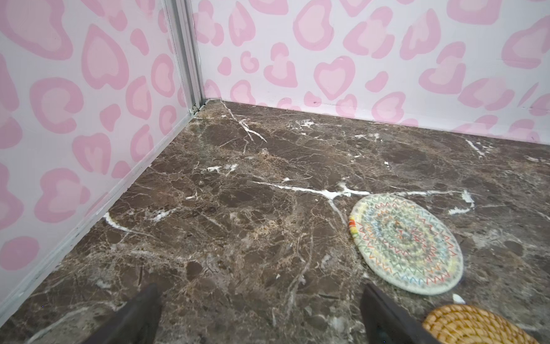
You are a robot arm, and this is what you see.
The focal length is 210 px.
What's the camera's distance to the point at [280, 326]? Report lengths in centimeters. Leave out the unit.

17.0

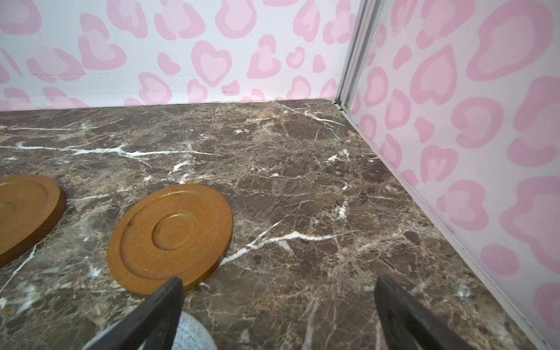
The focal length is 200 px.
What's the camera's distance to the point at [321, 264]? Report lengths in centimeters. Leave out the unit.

19.0

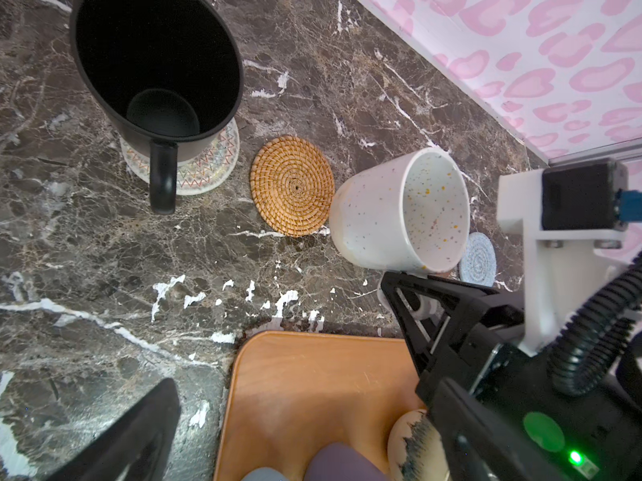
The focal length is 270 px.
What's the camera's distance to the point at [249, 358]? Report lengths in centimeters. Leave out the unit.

27.4

